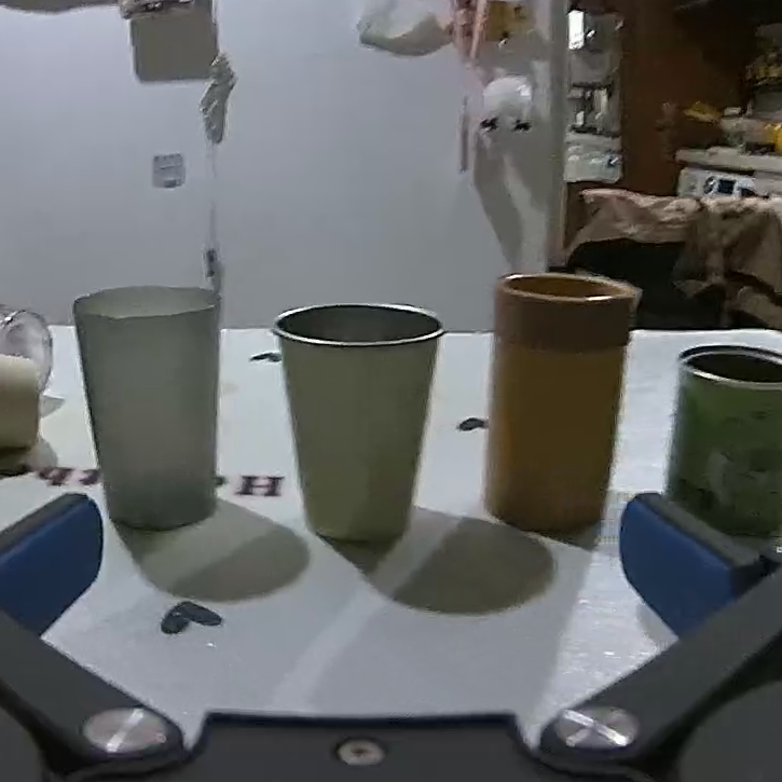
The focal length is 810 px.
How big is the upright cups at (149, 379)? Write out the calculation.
Real size ≈ 12.5 cm
Opposite edges: (145, 286), (156, 530)
Size in pixels = √((156 - 145)² + (530 - 286)²) = 244 px
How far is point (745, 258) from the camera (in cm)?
131.3
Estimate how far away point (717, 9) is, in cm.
301.1
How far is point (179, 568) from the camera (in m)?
0.34
